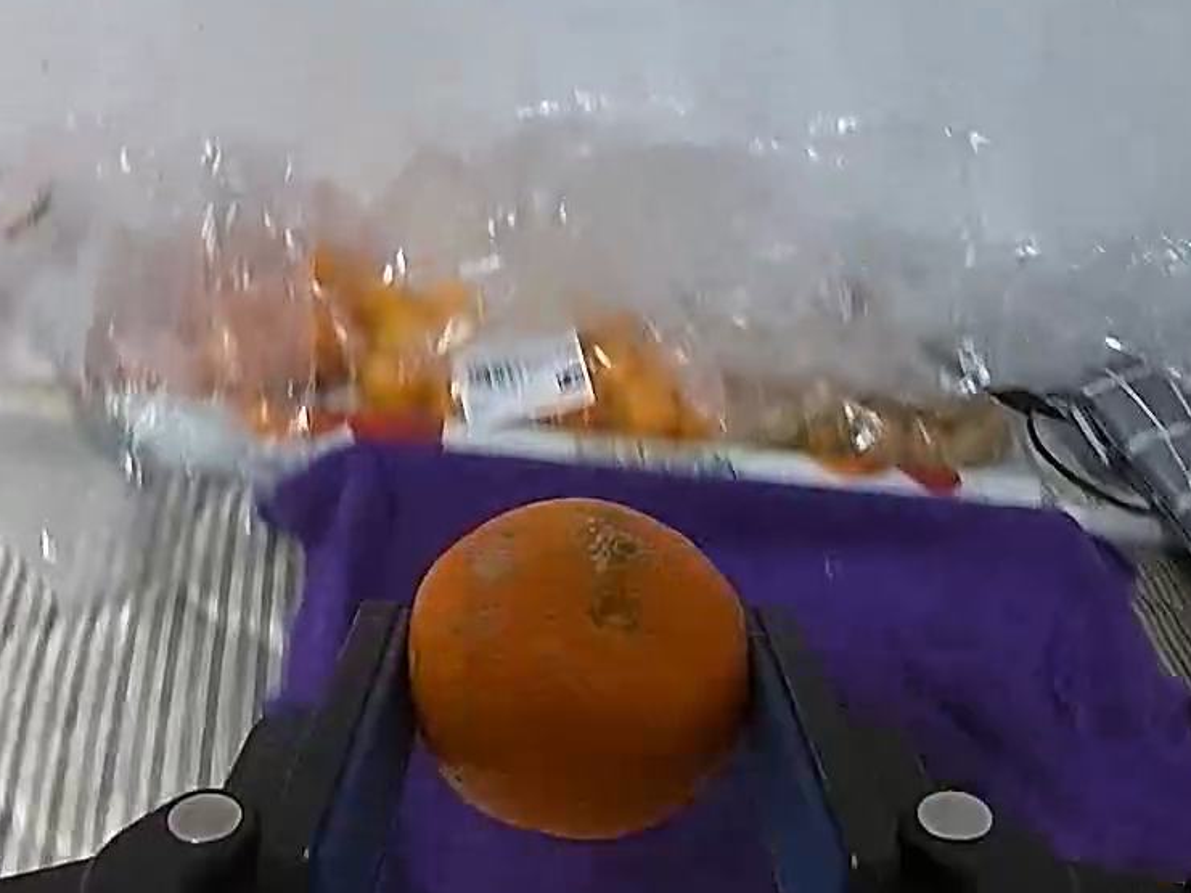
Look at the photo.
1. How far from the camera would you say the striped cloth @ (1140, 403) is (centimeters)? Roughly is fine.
It's roughly 48 centimeters from the lens.
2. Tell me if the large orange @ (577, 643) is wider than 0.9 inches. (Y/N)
Y
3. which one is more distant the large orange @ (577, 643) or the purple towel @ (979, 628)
It's the purple towel.
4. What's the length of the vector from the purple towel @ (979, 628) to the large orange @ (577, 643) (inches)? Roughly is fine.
Looks like 14 inches.
